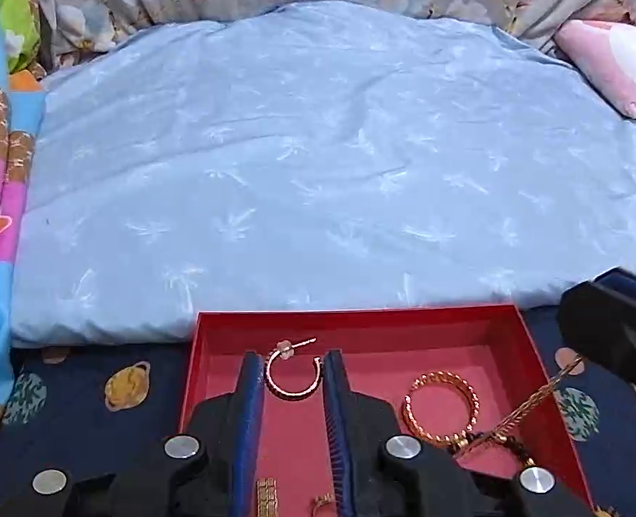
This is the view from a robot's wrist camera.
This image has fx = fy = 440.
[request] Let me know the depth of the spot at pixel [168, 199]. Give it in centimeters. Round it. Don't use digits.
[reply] forty-one centimetres
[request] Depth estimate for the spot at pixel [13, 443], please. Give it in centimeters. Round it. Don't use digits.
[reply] twenty-five centimetres
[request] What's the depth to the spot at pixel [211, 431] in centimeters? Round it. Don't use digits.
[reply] nine centimetres
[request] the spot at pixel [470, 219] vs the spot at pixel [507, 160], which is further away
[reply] the spot at pixel [507, 160]
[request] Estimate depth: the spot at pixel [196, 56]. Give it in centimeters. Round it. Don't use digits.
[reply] seventy-four centimetres
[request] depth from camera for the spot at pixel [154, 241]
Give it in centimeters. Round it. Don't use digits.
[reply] thirty-six centimetres
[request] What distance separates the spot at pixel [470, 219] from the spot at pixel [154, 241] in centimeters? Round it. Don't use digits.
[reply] thirty centimetres
